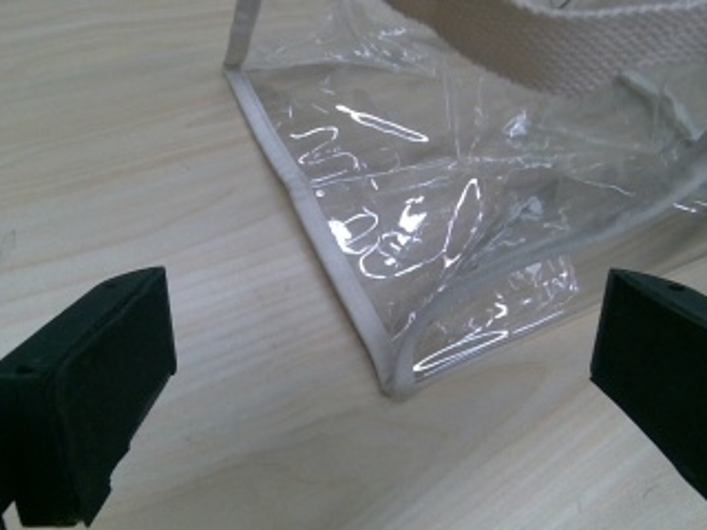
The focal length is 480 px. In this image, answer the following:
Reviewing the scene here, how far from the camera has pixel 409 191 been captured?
248mm

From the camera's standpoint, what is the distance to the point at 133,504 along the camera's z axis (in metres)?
0.161

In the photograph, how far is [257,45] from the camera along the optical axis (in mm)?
285

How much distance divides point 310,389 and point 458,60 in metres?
0.231

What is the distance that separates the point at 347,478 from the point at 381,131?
178 millimetres

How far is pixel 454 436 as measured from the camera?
191 millimetres

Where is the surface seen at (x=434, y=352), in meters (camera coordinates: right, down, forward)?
(0.034, 0.037, 0.207)

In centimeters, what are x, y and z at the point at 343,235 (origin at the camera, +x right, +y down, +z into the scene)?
(-0.5, -1.4, 22.8)

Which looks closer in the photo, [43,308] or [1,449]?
[1,449]

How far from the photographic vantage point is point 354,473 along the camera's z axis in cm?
17.8

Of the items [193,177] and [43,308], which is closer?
[43,308]

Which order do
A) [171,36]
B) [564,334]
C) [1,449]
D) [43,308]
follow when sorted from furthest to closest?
1. [171,36]
2. [564,334]
3. [43,308]
4. [1,449]

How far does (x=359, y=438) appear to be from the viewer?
18.5 cm

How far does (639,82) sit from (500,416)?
0.265m

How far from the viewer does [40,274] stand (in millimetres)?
194

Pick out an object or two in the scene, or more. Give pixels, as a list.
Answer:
- webbing strap (582, 45)

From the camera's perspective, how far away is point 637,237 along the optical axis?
0.256m
